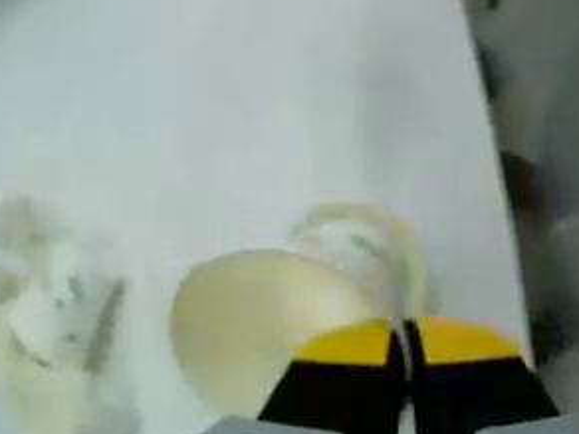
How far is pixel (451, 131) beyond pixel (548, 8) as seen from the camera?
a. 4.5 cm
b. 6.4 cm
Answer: b
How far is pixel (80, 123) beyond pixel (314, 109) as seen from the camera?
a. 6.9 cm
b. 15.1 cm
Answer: a
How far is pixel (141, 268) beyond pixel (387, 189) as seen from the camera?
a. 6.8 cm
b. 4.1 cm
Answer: b
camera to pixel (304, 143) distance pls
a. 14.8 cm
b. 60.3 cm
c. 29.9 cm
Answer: c
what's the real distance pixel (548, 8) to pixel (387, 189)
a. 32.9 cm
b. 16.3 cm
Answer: b
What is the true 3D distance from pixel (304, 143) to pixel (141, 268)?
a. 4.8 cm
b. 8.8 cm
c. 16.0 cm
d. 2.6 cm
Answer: c
